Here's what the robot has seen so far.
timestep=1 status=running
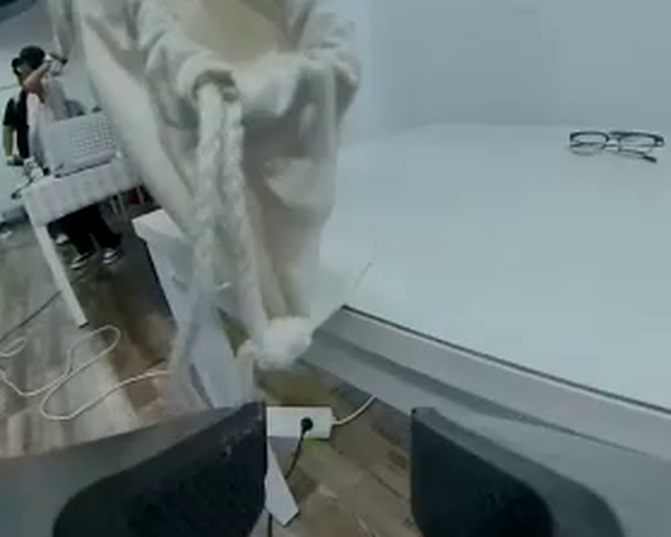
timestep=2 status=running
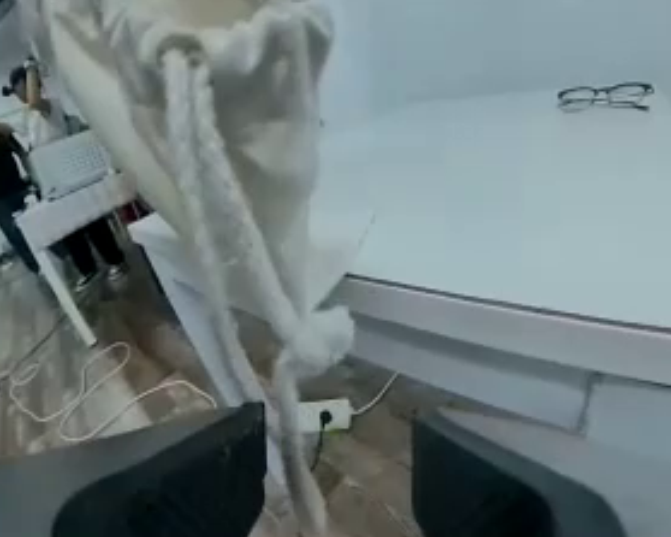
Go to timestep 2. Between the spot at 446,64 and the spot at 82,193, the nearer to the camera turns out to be the spot at 446,64.
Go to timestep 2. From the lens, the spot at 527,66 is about 32.2 in away.
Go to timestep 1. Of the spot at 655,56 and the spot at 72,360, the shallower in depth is the spot at 655,56.
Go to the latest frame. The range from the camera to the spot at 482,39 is 33.8 in.
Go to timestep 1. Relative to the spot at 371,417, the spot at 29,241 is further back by 85.6 in.
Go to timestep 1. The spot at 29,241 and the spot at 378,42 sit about 163.0 in from each other.
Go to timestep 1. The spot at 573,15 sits 26.7 in from the camera.
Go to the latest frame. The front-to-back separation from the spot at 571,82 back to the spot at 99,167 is 38.3 in.
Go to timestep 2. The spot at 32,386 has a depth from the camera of 61.3 in.
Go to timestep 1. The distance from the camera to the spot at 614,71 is 26.6 in.
